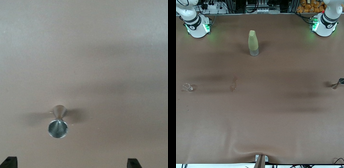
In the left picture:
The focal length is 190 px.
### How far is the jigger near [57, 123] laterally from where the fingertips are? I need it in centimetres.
5.4 to the left

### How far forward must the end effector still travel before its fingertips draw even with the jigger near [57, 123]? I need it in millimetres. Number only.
287

